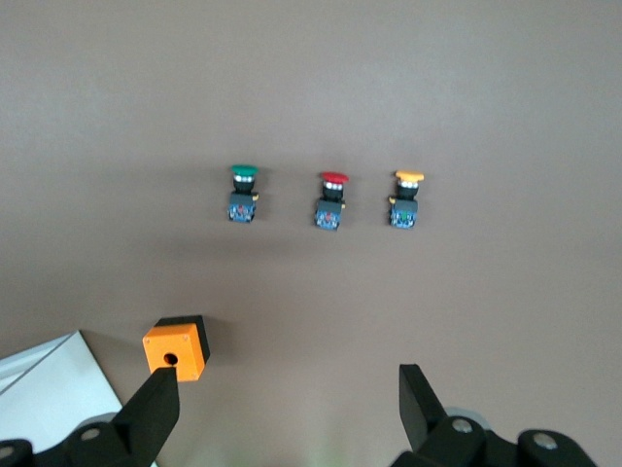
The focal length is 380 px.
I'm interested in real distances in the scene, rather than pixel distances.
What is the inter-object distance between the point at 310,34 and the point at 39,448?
0.64 meters

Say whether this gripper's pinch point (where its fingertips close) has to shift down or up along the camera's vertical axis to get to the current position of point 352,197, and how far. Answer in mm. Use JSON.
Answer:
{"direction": "up", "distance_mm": 115}

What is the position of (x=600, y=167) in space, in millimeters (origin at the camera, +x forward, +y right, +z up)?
(523, 403, 94)

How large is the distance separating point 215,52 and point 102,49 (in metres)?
0.15

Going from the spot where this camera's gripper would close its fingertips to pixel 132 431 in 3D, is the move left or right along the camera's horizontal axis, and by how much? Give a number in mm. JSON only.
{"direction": "left", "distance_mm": 45}

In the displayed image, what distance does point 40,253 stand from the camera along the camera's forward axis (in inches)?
23.05

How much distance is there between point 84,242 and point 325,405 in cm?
47.2

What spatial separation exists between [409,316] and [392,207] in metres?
0.18

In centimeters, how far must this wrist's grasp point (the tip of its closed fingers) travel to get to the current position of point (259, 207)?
41.0

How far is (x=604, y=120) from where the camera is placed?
507 mm

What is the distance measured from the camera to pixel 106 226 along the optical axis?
1.874 ft

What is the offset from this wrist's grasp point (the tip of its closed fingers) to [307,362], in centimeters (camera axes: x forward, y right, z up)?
(45.7, 0.2, -15.0)

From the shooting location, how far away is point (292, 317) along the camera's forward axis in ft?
1.97

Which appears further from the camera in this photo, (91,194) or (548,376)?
(548,376)

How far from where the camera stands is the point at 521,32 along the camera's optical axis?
1.583ft

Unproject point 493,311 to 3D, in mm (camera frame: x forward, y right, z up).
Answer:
(586, 282, -120)

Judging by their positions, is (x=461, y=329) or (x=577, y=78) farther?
(x=461, y=329)

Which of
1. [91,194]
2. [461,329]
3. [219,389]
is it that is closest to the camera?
[91,194]

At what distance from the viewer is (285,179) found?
0.54m

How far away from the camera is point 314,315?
23.56 inches

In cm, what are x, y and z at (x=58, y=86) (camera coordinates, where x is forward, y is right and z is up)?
(52.0, -35.5, 20.8)

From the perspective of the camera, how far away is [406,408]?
142mm

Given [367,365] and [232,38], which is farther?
[367,365]

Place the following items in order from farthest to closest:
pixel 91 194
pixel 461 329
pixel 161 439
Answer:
1. pixel 461 329
2. pixel 91 194
3. pixel 161 439

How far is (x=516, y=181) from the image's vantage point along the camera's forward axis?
0.53m

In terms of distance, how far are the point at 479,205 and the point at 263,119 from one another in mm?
333

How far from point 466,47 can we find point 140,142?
0.47m
